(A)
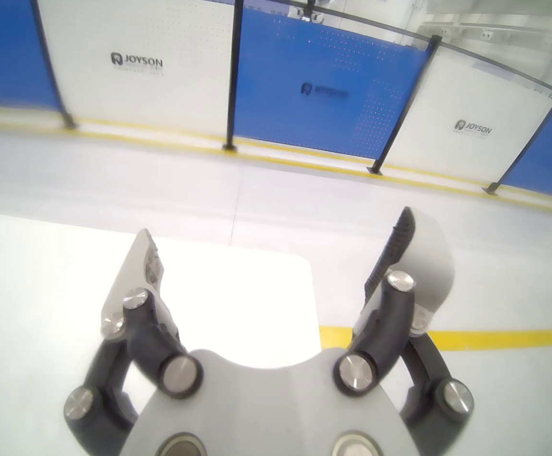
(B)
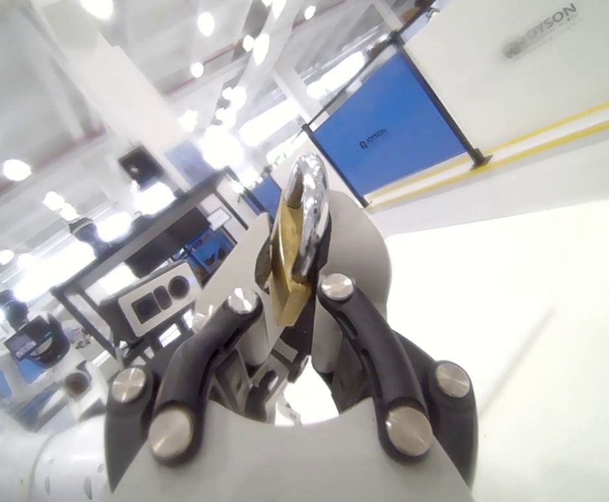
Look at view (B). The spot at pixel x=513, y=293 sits 0.4 m from the camera.
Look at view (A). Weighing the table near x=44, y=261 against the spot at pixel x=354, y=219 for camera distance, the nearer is the table near x=44, y=261.
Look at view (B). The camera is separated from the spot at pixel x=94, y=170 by 5.0 m.
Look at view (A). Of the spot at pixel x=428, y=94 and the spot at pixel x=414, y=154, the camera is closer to the spot at pixel x=428, y=94.
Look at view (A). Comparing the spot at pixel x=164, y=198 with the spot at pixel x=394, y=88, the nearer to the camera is the spot at pixel x=164, y=198.
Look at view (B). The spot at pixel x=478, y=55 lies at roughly 1.8 m from the camera.
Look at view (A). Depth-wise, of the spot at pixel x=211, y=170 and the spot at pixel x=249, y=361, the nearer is the spot at pixel x=249, y=361.
